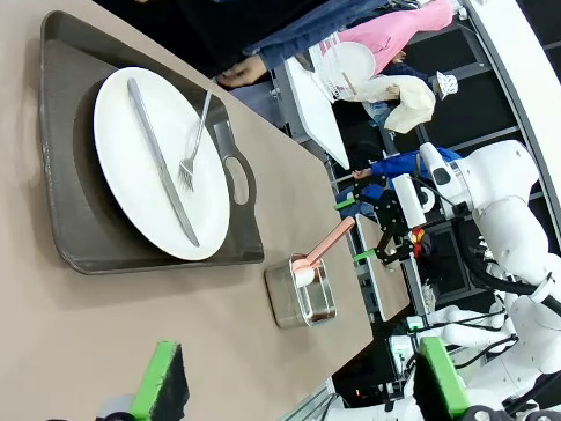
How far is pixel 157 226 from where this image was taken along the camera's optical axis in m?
0.453

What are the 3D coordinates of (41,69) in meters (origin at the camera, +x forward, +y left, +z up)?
(0.345, 0.231, 0.138)

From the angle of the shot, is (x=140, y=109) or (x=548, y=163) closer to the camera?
(x=140, y=109)

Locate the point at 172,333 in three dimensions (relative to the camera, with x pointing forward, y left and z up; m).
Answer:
(0.442, 0.120, -0.135)

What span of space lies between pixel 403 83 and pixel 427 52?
2.236 metres

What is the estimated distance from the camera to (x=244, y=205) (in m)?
0.689

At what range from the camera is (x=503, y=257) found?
23.28 inches

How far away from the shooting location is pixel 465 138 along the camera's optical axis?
479.5 cm

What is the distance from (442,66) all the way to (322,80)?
3.850 metres

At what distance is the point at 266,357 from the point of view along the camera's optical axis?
23.99 inches

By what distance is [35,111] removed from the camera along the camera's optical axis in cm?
35.4

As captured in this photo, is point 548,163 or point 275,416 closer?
point 275,416

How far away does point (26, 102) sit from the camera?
0.344m

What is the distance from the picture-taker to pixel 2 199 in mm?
296

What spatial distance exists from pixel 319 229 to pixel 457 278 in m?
4.186

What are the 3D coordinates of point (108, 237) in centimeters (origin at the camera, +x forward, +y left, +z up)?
(39.5, 17.2, -2.6)

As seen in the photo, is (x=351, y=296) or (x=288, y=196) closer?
(x=288, y=196)

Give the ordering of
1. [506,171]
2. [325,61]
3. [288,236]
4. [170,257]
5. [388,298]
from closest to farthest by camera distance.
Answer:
[170,257]
[506,171]
[288,236]
[325,61]
[388,298]

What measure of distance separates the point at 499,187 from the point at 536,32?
16.233ft

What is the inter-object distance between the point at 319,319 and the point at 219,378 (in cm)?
28.4

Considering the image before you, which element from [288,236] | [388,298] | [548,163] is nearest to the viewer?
[288,236]

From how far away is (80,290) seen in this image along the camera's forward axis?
1.135 feet

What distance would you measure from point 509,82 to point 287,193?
4.575m
